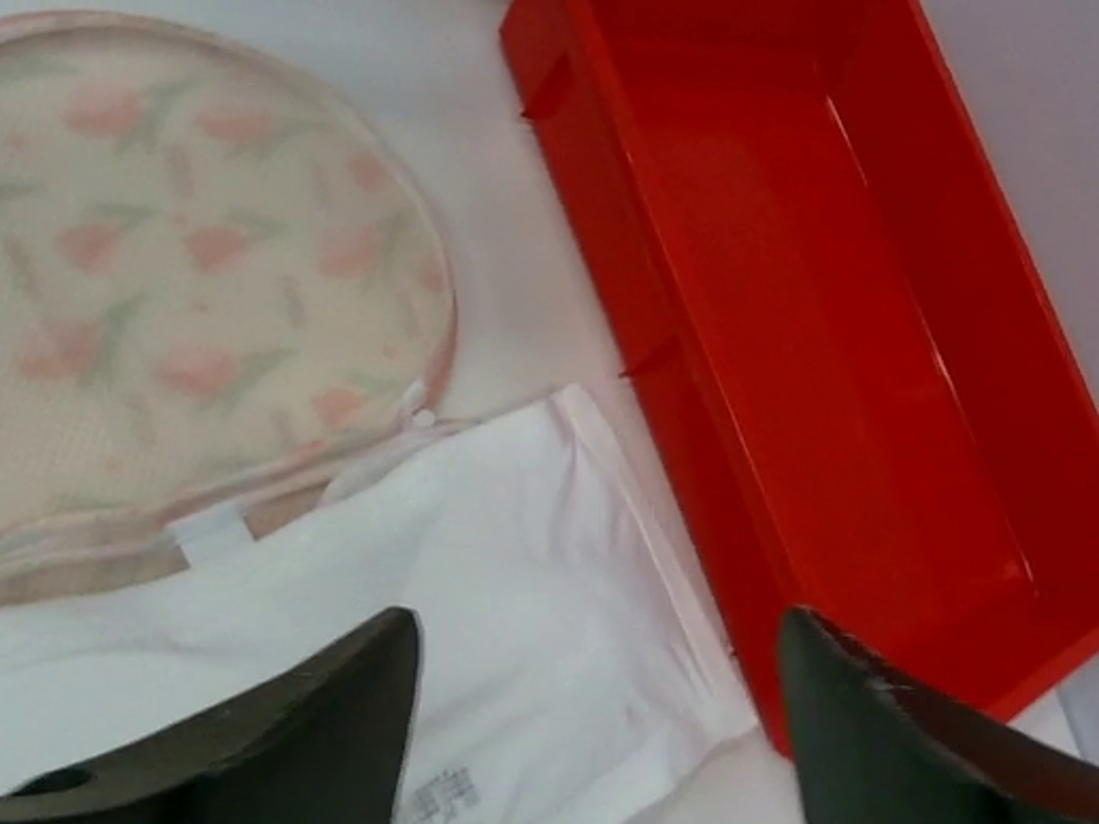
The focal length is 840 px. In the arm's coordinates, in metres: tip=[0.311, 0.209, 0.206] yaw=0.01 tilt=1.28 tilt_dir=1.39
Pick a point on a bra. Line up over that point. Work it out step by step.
Bra: pixel (471, 641)
Going straight down, the gripper lands at: (318, 728)
Error right in the picture ≈ 0.054 m
Error up in the picture ≈ 0.036 m
Picture right, in the arm's axes = (cos(yaw), sin(yaw)) = (cos(0.01), sin(0.01)) = (1.000, 0.010)
Picture up, in the arm's axes = (-sin(yaw), cos(yaw)) = (-0.010, 1.000)
Move = error right × picture right + error up × picture up = 0.054 × (1.000, 0.010) + 0.036 × (-0.010, 1.000) = (0.054, 0.037) m
Target = tip + move = (0.311, 0.209) + (0.054, 0.037) = (0.365, 0.246) m
Length of the move = √(0.054² + 0.037²) = 0.065 m
Lined up before moving (within 0.02 m)? 0.065 ≥ 0.02, so no
